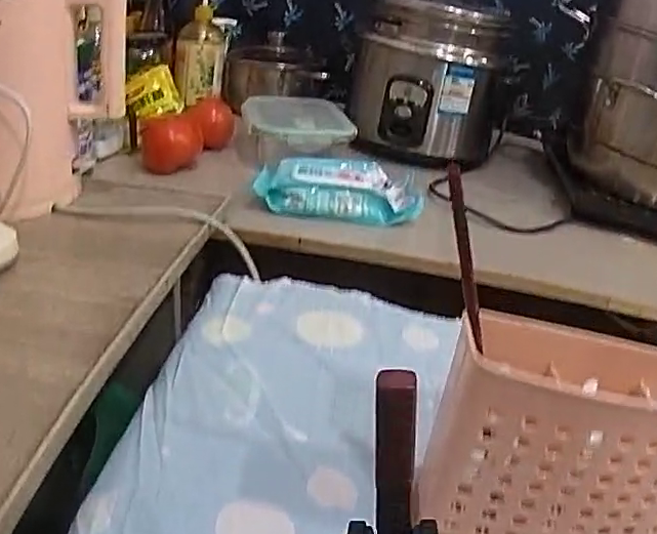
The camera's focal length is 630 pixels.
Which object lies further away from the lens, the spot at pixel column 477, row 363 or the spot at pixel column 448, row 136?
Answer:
the spot at pixel column 448, row 136
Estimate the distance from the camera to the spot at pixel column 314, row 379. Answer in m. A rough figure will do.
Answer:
0.49 metres
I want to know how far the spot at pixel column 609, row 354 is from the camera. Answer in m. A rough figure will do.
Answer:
0.35 metres
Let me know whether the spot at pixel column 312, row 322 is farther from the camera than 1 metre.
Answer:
nope
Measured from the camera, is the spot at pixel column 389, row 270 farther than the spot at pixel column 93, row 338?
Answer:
yep
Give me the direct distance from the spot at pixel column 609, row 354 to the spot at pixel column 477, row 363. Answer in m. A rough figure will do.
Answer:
0.11 metres
